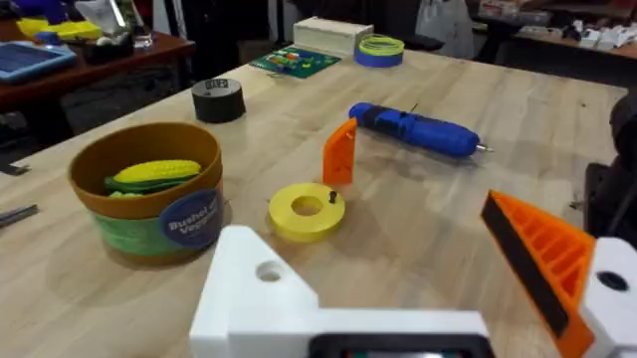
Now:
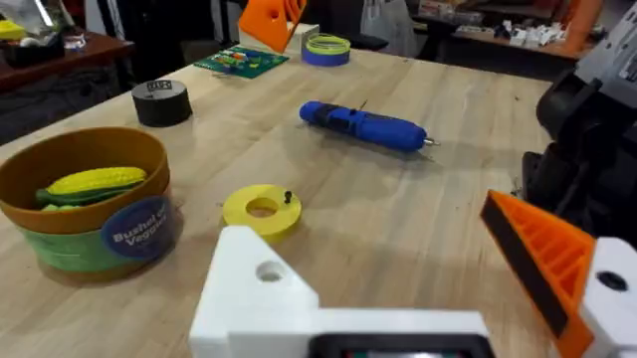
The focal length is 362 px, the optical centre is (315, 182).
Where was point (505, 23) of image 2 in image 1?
[575, 23]
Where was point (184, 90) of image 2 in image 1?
[239, 89]
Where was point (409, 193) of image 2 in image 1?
[458, 200]
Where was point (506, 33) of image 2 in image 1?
[575, 34]
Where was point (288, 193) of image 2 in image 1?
[333, 193]
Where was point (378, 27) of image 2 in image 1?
[435, 27]
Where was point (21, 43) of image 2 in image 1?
[97, 42]
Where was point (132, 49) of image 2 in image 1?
[193, 48]
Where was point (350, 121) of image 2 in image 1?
[400, 124]
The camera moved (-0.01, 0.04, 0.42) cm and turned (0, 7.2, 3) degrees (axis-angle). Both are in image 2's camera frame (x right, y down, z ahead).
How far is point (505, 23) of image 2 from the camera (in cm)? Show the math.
Match in image 1: (575, 23)
Lens distortion: small
Without the rotation = (575, 23) rotated by (0, -7.2, -3) degrees = (504, 24)
Shift in x = 504 − 505 = -1 px, too small to triangulate
Estimated depth ≈ 150.7 cm
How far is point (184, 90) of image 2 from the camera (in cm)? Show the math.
Match in image 1: (239, 89)
Lens distortion: small
Without the rotation = (239, 89) rotated by (0, -7.2, -3) degrees = (185, 91)
Shift in x = 185 − 184 = 1 px, too small to triangulate
Estimated depth ≈ 59.3 cm
